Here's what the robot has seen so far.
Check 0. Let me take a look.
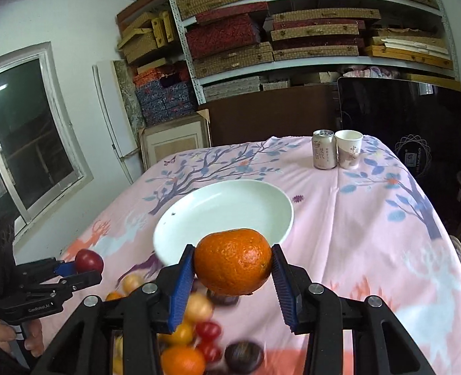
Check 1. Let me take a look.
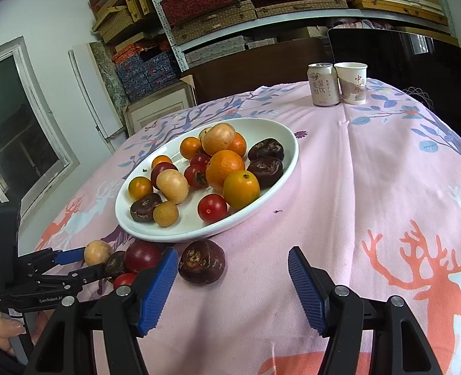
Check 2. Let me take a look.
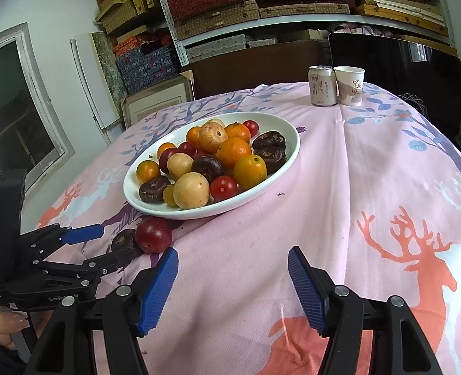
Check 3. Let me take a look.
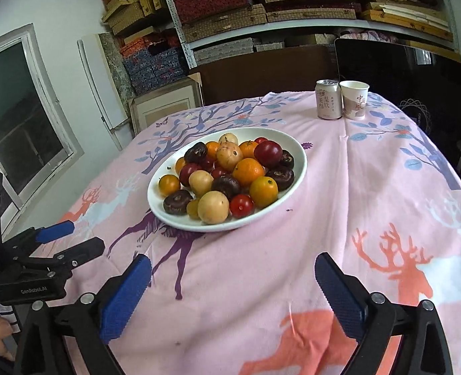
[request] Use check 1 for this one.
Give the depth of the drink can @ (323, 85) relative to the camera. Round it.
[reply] The depth is 14 inches.
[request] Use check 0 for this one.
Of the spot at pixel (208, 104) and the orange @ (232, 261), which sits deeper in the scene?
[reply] The spot at pixel (208, 104) is more distant.
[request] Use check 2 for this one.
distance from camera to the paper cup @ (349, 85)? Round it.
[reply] Maybe 14 inches.
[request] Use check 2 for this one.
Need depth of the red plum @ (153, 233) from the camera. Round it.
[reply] Close to 7 inches.
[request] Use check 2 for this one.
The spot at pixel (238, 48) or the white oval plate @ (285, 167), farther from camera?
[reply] the spot at pixel (238, 48)
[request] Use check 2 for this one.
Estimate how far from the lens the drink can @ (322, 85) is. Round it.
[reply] It's about 15 inches away.
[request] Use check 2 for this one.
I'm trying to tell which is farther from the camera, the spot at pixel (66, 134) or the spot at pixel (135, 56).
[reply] The spot at pixel (135, 56), it's more distant.
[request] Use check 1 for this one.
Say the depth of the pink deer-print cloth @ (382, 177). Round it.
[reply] Estimated at 7 inches.
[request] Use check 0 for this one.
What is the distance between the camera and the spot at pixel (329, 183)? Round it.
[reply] I'd say 17 inches.
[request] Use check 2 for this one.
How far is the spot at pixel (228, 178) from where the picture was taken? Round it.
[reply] Depth: 8 inches.
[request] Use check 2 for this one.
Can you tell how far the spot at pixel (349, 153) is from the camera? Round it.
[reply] I'd estimate 10 inches.
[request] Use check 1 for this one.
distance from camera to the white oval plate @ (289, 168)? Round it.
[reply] Approximately 8 inches.
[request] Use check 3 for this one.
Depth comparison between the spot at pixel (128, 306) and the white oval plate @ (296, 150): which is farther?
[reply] The white oval plate @ (296, 150).
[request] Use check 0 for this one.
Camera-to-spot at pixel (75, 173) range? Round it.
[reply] 47 inches or so.
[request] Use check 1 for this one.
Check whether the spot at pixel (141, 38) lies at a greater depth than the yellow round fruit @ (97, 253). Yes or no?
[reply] yes
